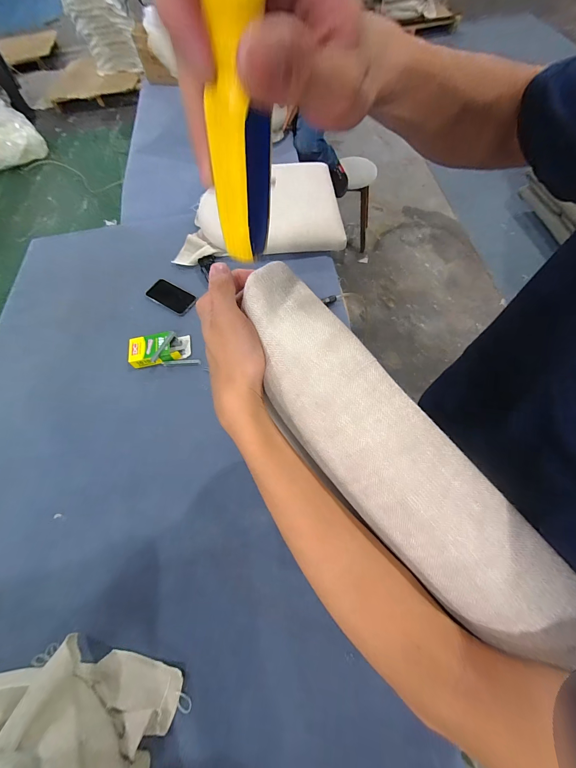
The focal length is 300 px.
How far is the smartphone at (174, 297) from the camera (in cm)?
89.5
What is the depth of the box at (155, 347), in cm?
79.3
